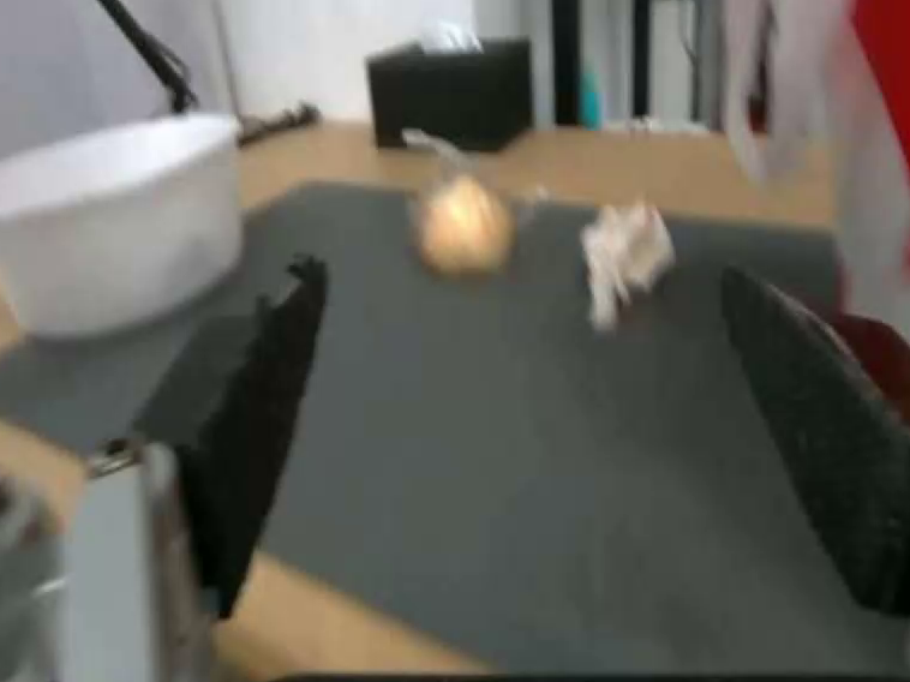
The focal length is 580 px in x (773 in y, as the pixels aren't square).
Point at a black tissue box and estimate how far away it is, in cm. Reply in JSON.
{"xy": [468, 97], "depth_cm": 76.1}
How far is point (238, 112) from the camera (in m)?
1.147
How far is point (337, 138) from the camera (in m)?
0.928
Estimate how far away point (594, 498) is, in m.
0.291
